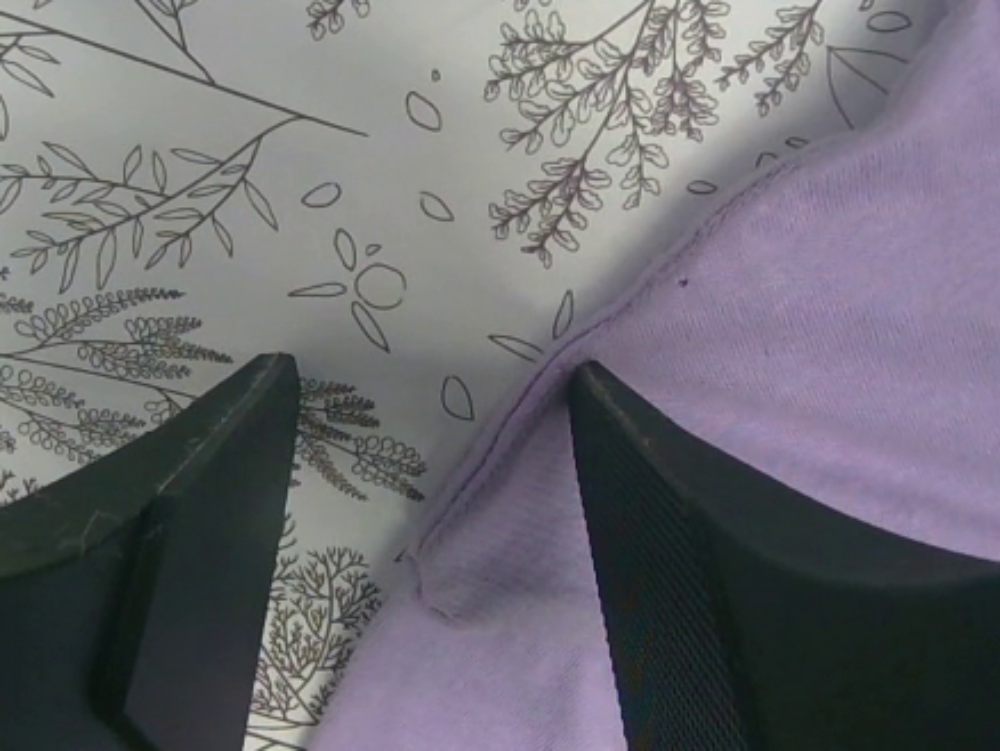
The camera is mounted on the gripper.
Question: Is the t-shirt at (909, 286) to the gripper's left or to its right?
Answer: Right.

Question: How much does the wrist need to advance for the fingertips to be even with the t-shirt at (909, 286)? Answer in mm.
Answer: Approximately 10 mm.

